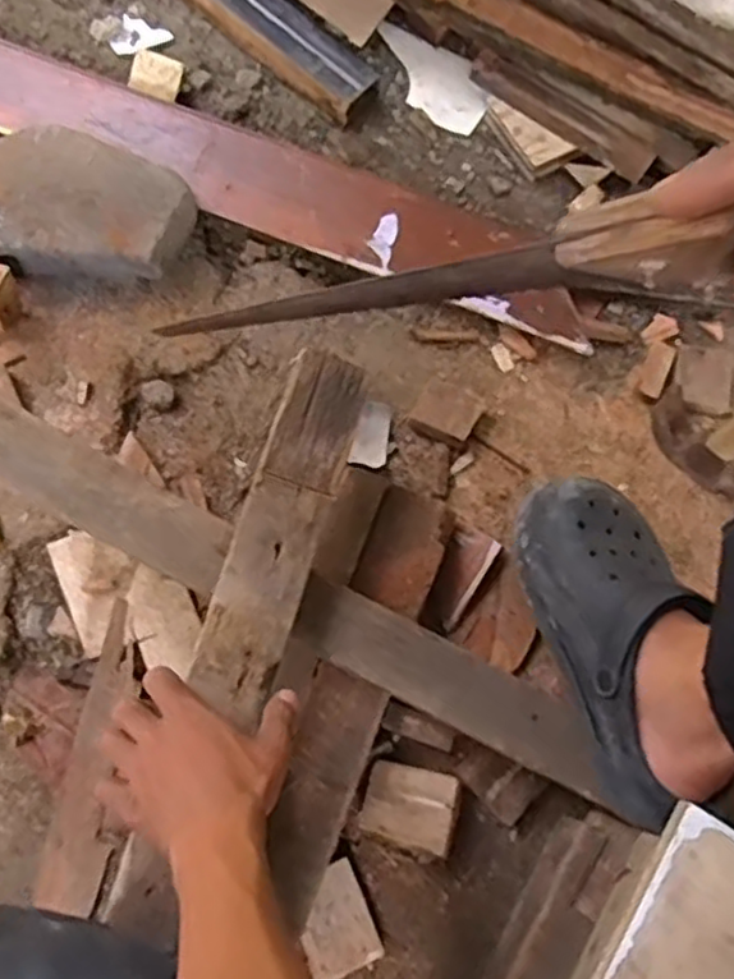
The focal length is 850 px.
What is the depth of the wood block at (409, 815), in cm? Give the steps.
Edge pixels: (364, 796), (456, 820)
Physical size ≈ 7.5 cm
Apparent size = √((456 − 364)² + (820 − 796)²) = 95 px
Depth = focal length × physical size / apparent size = 850 × 7.5 / 95 = 67.1 cm
